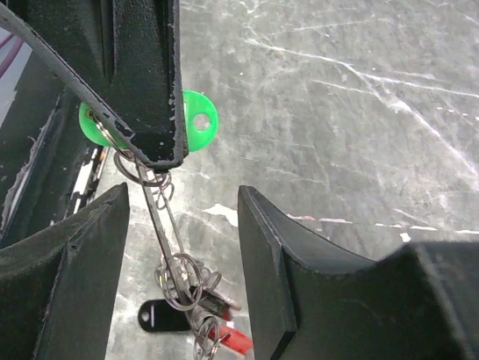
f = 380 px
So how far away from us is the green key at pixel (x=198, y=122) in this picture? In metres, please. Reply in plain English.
Approximately 0.141 metres.
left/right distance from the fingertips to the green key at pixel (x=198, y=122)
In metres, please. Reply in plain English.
Best guess: 0.006 metres to the right.
